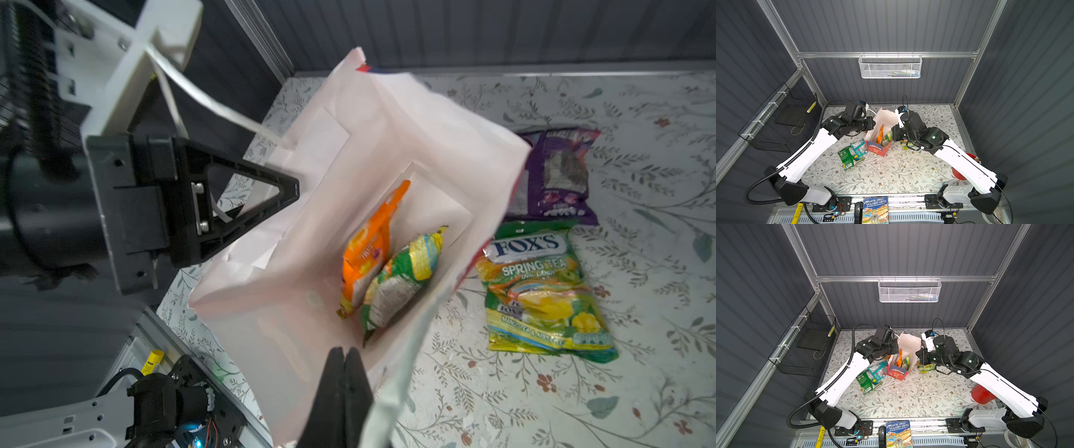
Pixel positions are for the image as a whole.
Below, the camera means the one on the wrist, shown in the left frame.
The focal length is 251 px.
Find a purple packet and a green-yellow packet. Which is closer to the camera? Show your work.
Purple packet: at (554, 174), depth ~ 34.4 cm
Green-yellow packet: at (403, 279), depth ~ 24.3 cm
Comparison: 24.3 < 34.4
Closer: green-yellow packet
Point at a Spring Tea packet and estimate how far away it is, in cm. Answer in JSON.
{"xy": [543, 295], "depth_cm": 30.6}
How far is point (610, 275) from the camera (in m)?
0.316
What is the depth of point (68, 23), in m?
0.117
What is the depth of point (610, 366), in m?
0.287
